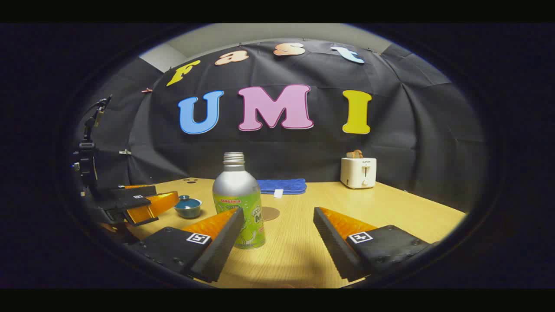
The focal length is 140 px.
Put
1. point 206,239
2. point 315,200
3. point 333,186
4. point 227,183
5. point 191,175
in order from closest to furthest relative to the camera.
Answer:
point 206,239 < point 227,183 < point 315,200 < point 333,186 < point 191,175

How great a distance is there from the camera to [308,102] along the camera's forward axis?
616mm

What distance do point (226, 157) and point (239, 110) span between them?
0.593 meters

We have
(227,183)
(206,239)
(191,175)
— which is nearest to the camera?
(206,239)

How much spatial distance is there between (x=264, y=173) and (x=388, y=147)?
70.6 cm

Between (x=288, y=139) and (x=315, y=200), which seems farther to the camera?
(x=288, y=139)

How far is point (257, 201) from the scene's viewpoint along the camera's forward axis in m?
0.177

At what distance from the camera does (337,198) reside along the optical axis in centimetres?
44.3

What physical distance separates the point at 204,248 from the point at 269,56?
910 millimetres

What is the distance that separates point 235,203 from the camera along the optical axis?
15.6 cm

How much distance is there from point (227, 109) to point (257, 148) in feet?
0.952

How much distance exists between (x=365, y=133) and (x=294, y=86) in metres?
0.454

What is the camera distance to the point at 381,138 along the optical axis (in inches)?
22.61

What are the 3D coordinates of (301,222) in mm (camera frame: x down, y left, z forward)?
(174, -55, 304)

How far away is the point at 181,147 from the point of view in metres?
0.700

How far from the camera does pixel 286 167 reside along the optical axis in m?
0.707

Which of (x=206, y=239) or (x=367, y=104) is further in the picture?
(x=367, y=104)

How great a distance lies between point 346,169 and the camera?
1.879 ft

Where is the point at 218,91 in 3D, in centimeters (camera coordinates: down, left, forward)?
(-43.1, 33.6, 62.8)

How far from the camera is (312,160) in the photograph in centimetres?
68.6

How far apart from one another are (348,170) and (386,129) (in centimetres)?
36.9

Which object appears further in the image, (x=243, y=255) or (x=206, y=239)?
(x=243, y=255)

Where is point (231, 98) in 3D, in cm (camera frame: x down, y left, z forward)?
(-37.4, 25.5, 64.4)
